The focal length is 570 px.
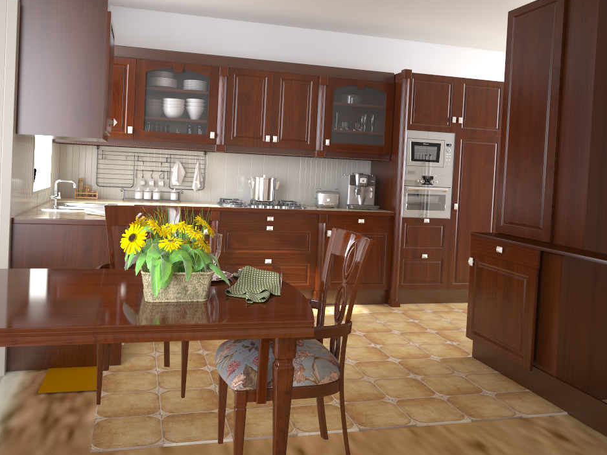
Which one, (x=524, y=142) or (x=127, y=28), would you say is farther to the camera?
(x=127, y=28)

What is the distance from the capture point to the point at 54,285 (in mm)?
1732

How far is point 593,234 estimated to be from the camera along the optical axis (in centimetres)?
301

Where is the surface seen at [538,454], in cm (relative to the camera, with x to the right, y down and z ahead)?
(99, 95, 250)

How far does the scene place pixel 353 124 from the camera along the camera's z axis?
492cm

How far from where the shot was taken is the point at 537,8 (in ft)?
10.8

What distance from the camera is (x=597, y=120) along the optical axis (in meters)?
2.94

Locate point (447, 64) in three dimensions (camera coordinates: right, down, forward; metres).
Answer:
(1.43, -1.62, 5.61)

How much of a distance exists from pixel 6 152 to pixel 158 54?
73.0 inches

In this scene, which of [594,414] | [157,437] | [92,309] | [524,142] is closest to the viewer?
[92,309]

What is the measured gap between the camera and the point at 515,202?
3488 millimetres

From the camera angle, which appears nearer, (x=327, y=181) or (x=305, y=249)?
(x=305, y=249)

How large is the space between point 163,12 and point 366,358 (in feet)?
10.9

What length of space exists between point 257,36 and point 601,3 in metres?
2.98

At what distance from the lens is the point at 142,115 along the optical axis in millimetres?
4424

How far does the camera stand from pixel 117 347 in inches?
127

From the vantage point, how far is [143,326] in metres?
1.37

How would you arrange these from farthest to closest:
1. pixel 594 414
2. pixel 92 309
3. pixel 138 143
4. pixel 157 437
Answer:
pixel 138 143 → pixel 594 414 → pixel 157 437 → pixel 92 309

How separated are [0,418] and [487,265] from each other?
2676 mm

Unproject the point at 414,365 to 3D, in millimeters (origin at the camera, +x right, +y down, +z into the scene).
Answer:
(660, 823, 3509)

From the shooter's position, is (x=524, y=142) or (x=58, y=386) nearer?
(x=58, y=386)

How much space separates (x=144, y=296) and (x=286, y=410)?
1.65 ft

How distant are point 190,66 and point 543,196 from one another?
2793mm
